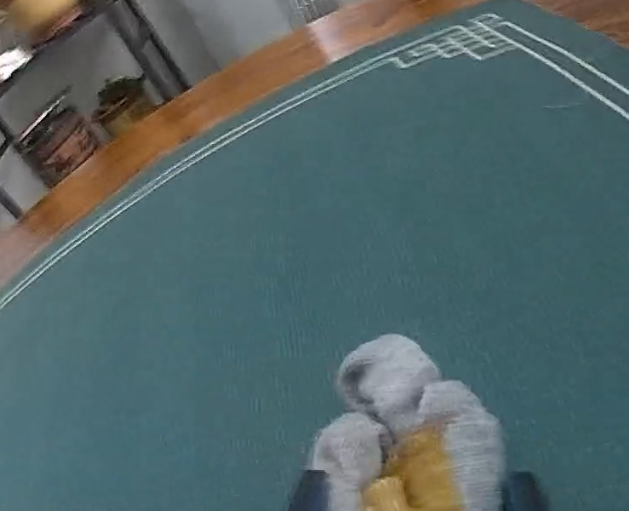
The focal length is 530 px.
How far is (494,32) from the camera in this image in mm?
324

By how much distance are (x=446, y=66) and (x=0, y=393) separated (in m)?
0.36

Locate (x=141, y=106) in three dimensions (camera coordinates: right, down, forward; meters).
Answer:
(-0.479, -0.415, 1.351)

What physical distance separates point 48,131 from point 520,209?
1.39m

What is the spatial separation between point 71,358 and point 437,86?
0.26 meters

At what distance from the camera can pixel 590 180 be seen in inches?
7.38

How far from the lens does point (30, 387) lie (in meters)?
0.29

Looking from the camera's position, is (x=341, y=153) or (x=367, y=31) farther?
(x=367, y=31)

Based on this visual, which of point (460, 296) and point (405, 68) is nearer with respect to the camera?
point (460, 296)

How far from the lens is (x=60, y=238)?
42.8cm

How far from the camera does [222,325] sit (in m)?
0.23

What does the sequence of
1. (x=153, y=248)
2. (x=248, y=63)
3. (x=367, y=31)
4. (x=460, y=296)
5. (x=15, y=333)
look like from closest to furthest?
(x=460, y=296) → (x=153, y=248) → (x=15, y=333) → (x=367, y=31) → (x=248, y=63)

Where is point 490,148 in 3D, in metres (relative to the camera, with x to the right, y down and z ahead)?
(0.078, -0.051, 0.229)

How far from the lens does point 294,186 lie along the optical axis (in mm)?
281

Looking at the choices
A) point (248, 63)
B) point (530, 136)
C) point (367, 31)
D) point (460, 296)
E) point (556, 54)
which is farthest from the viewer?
point (248, 63)

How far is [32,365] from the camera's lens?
30.2 centimetres

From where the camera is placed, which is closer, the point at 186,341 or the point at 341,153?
the point at 186,341

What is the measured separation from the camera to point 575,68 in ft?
0.82

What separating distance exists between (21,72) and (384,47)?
1.16 m

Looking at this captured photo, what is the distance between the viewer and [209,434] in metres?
0.19

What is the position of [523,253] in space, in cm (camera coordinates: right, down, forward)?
(7.4, -0.2, 17.7)

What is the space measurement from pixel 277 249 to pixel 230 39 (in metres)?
1.14

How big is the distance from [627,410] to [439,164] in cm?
14.6
